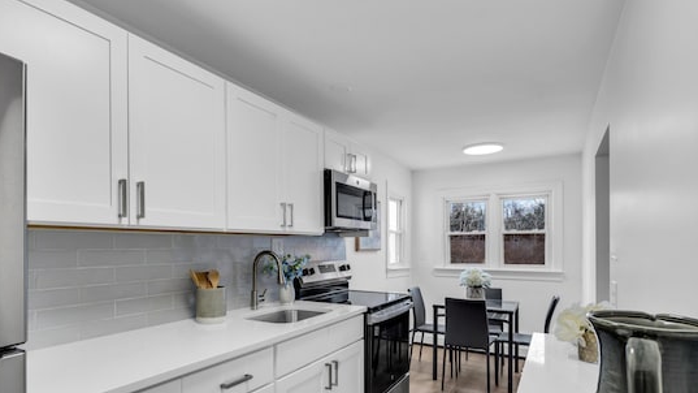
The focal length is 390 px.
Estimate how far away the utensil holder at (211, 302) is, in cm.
208.0
